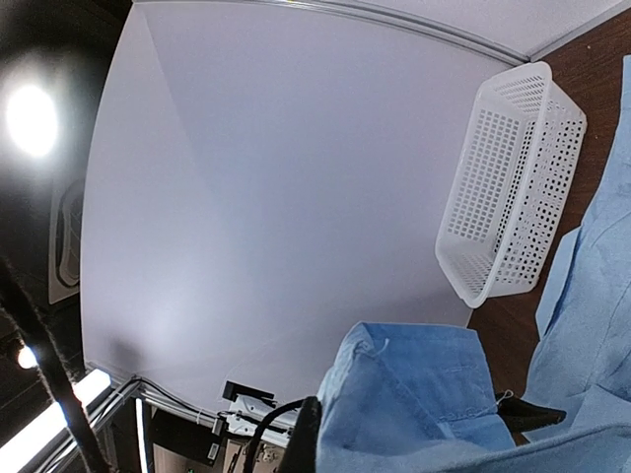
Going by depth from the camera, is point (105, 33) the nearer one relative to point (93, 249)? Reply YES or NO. NO
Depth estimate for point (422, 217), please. 25.8 inches
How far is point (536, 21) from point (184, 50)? 28.0 inches
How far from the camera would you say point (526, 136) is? 20.4 inches
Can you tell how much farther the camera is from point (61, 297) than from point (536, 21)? 59.3 inches
